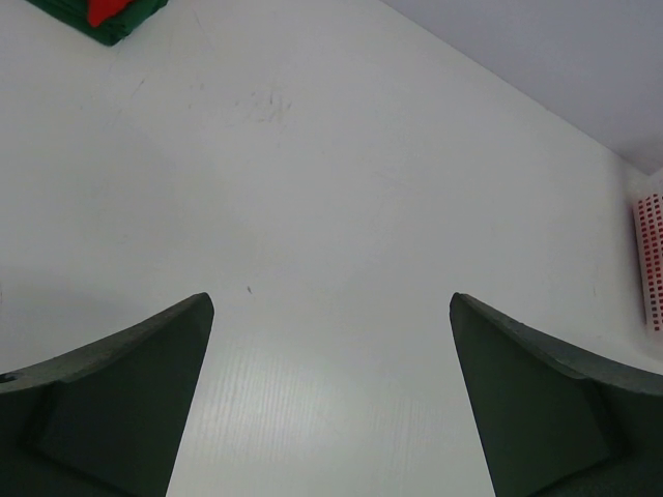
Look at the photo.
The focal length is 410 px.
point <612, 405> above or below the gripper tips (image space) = Below.
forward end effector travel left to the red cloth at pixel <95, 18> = 11.4 inches.
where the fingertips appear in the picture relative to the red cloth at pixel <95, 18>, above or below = Below.
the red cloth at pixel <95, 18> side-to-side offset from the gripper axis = 7.9 inches to the left.
